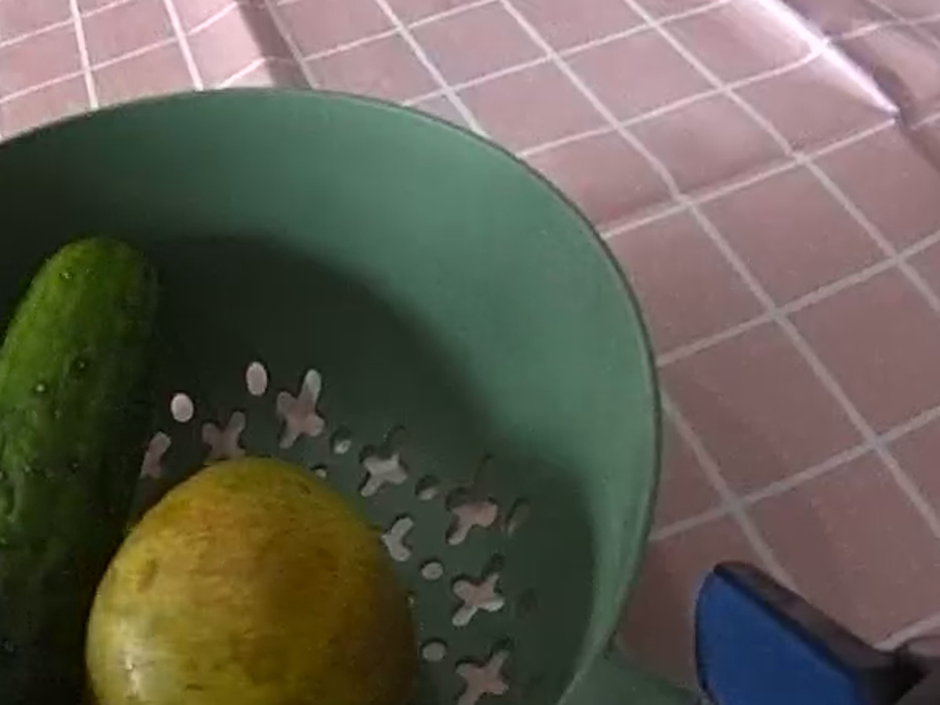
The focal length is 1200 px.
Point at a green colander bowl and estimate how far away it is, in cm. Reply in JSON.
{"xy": [387, 304], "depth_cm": 27.3}
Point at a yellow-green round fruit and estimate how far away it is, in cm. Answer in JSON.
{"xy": [254, 651], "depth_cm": 19.0}
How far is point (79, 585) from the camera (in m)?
0.221
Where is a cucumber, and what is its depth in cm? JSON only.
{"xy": [50, 456], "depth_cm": 22.9}
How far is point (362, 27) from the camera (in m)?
0.436
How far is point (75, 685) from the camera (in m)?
0.214
